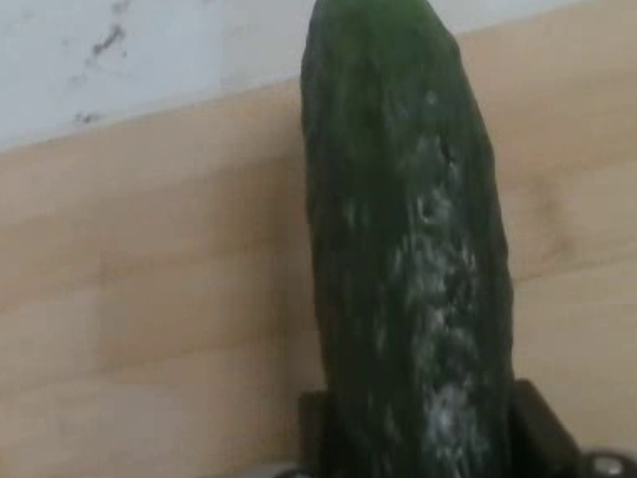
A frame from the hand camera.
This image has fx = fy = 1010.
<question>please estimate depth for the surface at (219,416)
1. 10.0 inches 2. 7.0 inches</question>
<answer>1</answer>
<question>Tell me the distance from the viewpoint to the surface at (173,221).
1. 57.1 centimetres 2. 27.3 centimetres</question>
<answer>2</answer>
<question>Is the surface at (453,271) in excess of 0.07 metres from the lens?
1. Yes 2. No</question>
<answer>1</answer>
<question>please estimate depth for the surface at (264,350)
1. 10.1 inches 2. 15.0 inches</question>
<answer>1</answer>
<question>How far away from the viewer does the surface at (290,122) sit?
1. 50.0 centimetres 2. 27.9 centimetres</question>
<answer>2</answer>
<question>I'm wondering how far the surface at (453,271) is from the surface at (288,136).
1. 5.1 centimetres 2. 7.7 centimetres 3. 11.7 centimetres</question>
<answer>3</answer>
